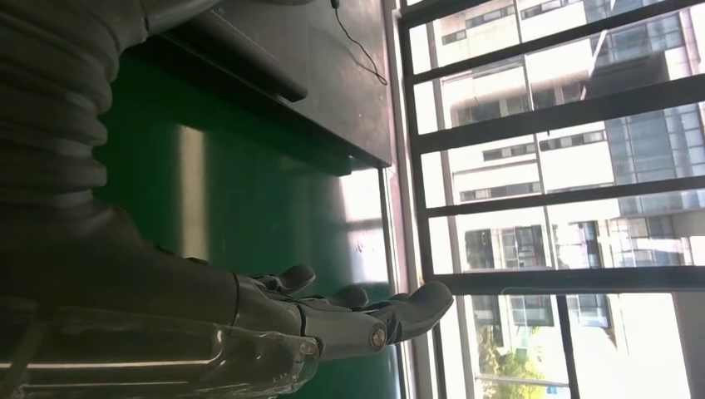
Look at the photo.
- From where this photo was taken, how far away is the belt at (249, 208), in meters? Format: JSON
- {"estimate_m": 0.476}
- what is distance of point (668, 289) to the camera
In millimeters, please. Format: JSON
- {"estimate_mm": 2206}
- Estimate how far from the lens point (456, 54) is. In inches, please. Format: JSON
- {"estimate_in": 128.5}
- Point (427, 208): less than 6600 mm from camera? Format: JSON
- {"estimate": true}
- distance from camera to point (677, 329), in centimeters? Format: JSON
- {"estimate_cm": 225.2}
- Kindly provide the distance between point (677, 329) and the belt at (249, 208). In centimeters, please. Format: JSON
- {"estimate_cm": 294.2}
